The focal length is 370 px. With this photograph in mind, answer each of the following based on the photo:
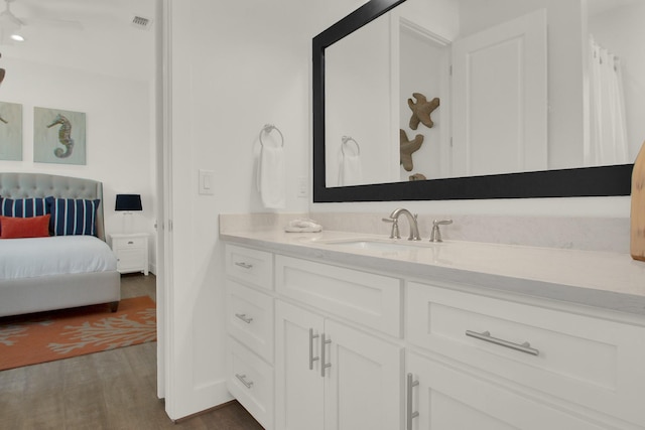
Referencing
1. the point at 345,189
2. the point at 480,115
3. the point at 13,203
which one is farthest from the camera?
the point at 13,203

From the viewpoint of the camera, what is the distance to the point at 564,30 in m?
1.16

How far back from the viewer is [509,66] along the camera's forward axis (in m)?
1.30

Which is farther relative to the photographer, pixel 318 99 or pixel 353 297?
pixel 318 99

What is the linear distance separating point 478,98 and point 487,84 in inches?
2.2

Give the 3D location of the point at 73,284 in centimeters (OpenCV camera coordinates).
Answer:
(-215, 60, 321)

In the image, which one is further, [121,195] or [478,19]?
[121,195]

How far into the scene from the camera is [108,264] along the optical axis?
3.35 meters

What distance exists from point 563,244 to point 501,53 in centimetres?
69

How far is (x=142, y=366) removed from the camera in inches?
90.2

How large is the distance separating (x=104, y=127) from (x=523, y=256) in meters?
5.45

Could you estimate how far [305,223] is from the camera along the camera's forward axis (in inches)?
74.0

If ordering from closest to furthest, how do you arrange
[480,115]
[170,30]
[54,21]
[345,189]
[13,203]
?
[480,115] → [170,30] → [345,189] → [54,21] → [13,203]

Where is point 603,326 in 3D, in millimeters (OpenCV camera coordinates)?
(447, 178, 593)

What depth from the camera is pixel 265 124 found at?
2.01m

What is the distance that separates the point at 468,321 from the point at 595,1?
3.40 feet

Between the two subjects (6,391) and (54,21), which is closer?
(6,391)

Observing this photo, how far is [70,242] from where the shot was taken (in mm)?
3508

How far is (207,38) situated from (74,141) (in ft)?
13.0

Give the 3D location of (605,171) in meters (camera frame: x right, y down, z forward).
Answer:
(0.81, -0.12, 1.07)

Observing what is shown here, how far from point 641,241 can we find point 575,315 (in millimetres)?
405

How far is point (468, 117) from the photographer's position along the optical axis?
1435 millimetres

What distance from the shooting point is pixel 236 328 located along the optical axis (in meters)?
1.73
